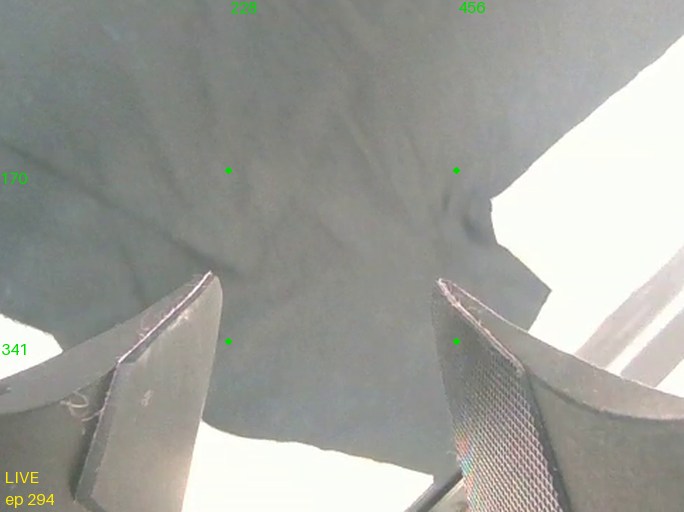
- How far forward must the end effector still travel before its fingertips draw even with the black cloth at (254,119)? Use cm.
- That'd be 15.4 cm.
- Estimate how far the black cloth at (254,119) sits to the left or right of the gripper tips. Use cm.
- Looks like 3.8 cm left.
